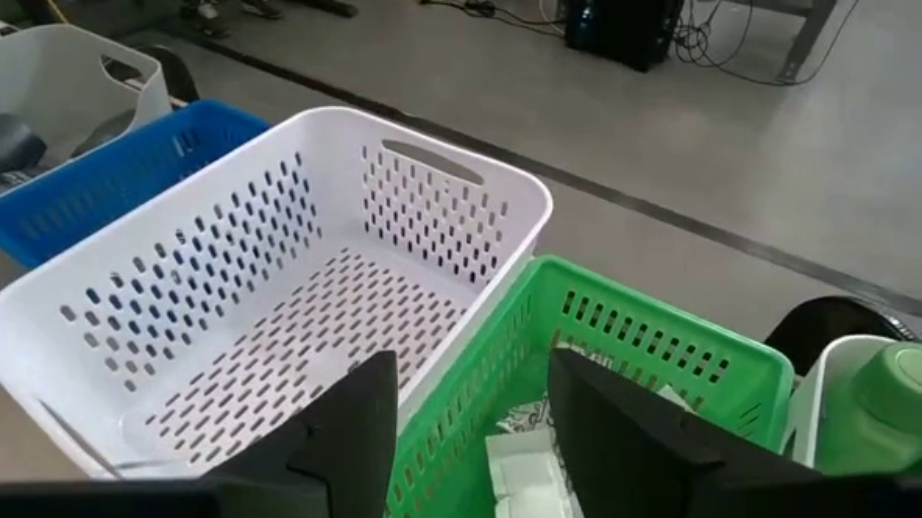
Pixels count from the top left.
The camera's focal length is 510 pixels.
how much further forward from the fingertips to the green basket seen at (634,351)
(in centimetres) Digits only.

11.3

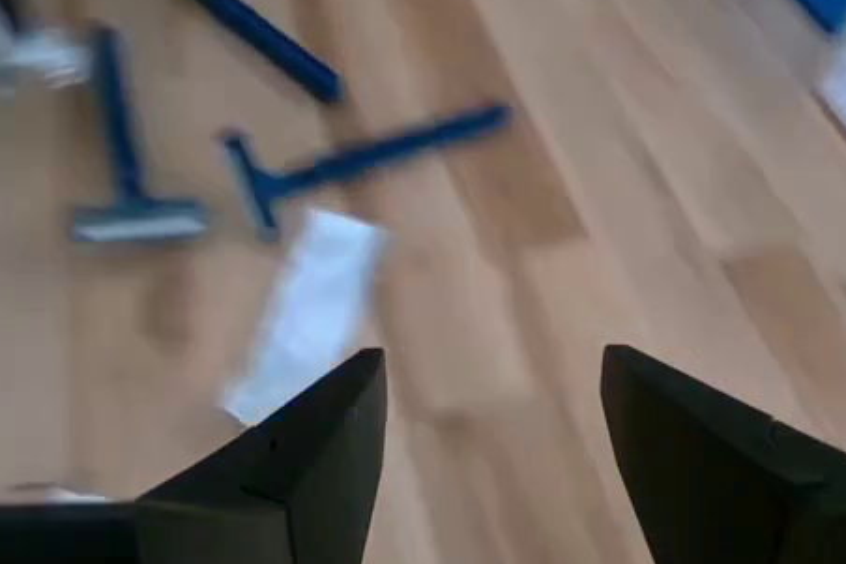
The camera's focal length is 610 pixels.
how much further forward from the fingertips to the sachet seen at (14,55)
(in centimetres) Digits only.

11.7

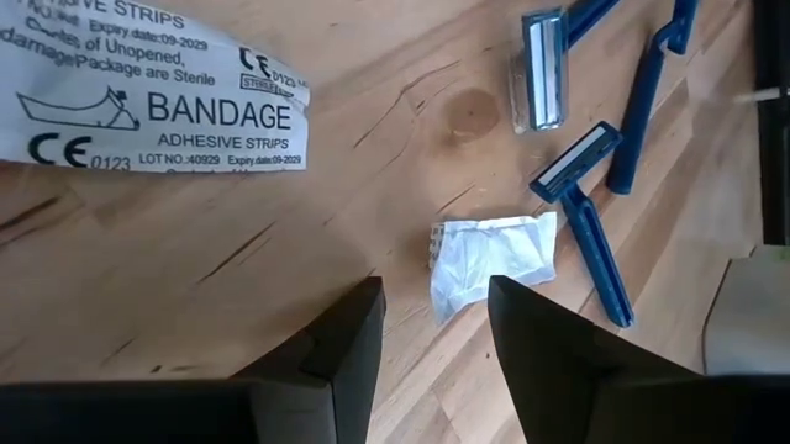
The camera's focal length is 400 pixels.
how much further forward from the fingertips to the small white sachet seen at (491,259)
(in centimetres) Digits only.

1.2

